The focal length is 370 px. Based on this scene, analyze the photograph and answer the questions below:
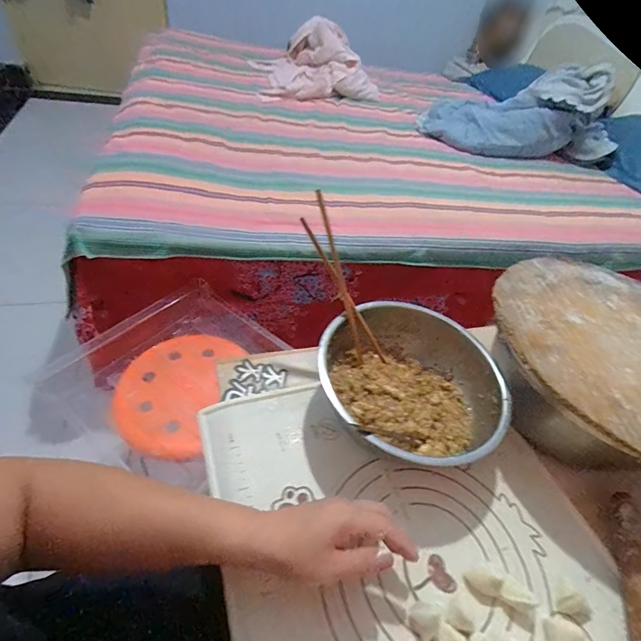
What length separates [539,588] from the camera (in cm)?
37.9

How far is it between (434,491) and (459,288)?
730mm

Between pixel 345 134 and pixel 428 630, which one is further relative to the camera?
pixel 345 134

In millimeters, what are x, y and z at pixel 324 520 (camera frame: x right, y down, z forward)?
(3, 167, 311)

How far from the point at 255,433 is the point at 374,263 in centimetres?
58.9

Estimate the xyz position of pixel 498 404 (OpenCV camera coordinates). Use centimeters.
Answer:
(21.2, 10.0, 44.5)

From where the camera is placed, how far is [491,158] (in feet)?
4.632

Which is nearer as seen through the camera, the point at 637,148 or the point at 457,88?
the point at 637,148

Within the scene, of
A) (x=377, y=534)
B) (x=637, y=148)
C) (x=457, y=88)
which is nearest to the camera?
(x=377, y=534)

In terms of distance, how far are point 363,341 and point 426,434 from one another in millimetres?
145

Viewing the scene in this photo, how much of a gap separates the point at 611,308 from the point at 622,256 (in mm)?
783

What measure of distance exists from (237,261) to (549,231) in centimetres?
92.5

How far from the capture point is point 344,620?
0.334 metres

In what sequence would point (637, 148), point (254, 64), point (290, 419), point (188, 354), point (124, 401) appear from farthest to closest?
point (254, 64), point (637, 148), point (188, 354), point (124, 401), point (290, 419)

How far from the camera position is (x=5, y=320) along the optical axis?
1137mm

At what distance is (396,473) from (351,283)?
57.0 cm

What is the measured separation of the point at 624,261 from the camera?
3.649ft

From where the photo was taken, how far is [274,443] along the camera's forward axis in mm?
436

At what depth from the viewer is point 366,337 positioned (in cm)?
51.9

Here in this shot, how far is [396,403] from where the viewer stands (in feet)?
1.514

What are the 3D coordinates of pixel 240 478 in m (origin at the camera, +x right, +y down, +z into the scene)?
(-0.087, 0.172, 0.408)

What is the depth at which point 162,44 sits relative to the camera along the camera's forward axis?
1.381 metres
